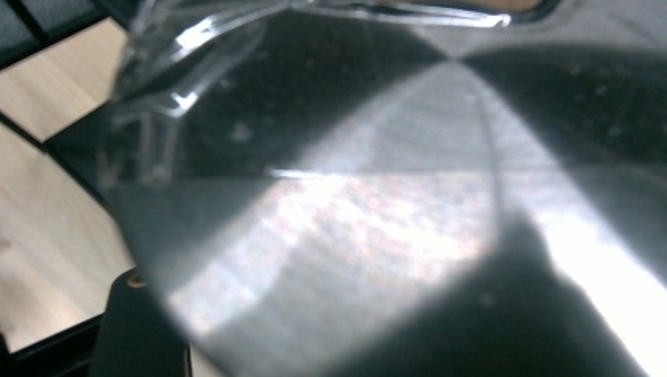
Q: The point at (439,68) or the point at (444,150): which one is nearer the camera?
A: That would be the point at (444,150).
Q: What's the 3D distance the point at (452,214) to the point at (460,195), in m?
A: They're about 0.016 m apart.
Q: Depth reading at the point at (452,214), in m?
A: The camera is 0.197 m from the point at (452,214).
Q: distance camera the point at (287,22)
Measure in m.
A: 0.280 m from the camera.
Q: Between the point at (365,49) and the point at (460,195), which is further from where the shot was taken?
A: I'd go with the point at (365,49).
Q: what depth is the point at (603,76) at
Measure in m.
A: Depth: 0.271 m.
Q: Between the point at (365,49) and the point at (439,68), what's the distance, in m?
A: ~0.060 m
